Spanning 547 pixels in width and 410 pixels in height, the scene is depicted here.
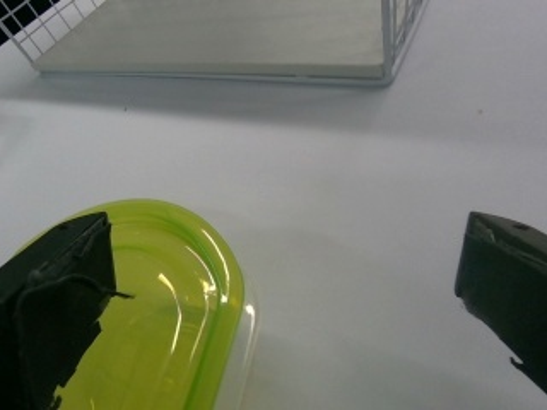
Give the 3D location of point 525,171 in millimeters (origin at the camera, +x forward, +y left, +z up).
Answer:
(177, -115, 15)

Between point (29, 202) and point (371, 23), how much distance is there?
281 millimetres

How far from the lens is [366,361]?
14.4cm

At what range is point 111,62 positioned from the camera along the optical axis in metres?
0.34

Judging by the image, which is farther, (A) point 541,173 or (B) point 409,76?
(B) point 409,76

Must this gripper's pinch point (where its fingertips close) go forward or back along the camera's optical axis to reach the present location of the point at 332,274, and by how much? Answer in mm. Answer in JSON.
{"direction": "forward", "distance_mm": 57}

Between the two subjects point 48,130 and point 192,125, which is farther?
point 48,130

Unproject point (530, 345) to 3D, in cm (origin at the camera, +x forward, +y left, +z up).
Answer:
(7.3, -4.9, -2.7)

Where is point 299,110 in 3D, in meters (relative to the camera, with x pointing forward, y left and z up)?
(0.246, -0.017, 0.062)

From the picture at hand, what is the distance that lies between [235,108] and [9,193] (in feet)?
0.64

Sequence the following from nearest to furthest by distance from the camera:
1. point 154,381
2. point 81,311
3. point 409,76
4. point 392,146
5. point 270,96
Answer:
point 81,311
point 154,381
point 392,146
point 409,76
point 270,96

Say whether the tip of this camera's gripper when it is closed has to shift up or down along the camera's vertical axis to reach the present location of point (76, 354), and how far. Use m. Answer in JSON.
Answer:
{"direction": "down", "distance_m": 0.022}

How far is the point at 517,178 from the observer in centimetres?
17.6

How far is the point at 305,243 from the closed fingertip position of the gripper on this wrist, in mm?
73

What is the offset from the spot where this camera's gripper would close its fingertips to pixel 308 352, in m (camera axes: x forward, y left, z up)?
(0.039, -0.012, -0.052)

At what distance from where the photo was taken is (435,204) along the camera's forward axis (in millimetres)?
178

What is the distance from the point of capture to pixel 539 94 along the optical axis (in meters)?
0.20

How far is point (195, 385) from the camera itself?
149mm

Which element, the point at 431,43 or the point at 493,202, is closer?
the point at 493,202

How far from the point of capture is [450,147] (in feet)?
0.64

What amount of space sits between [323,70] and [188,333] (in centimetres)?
18.2

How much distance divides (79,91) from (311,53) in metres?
0.24

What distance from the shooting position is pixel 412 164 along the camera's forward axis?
195mm

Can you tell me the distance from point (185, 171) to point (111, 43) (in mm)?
221

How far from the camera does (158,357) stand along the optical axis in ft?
0.54

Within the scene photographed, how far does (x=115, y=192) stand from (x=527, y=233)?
233mm

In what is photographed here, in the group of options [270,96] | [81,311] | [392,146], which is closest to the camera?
[81,311]
